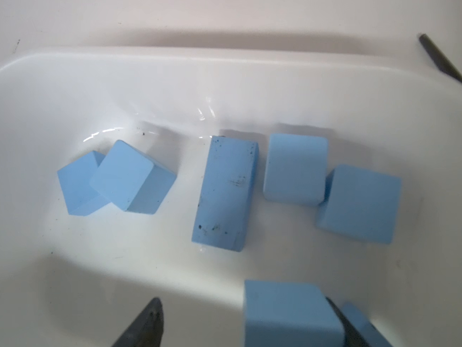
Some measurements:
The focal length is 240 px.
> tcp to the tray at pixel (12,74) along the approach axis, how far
0.062 metres
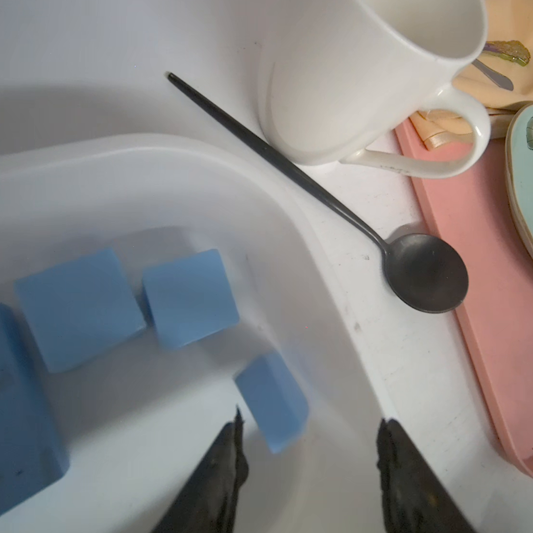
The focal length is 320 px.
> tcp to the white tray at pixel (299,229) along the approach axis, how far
0.044 metres
